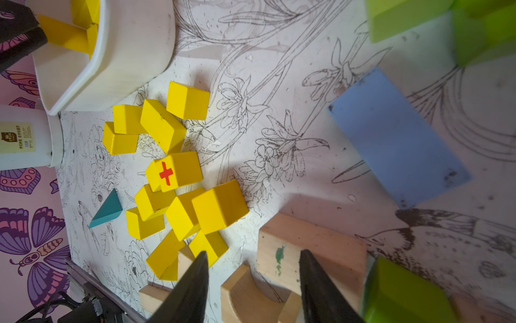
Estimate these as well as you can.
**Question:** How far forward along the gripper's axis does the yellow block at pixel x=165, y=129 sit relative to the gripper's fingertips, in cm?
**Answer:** 11.5 centimetres

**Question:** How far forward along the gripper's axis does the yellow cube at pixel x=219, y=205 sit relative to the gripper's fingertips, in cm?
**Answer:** 4.3 centimetres

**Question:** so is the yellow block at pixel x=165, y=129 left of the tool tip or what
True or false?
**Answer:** true

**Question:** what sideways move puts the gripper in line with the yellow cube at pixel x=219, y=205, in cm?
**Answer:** left: 2.6 centimetres

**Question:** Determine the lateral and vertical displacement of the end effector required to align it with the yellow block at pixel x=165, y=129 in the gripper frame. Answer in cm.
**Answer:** left: 9.1 centimetres, up: 2.9 centimetres

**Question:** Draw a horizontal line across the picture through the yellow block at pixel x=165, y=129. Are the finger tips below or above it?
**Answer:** below

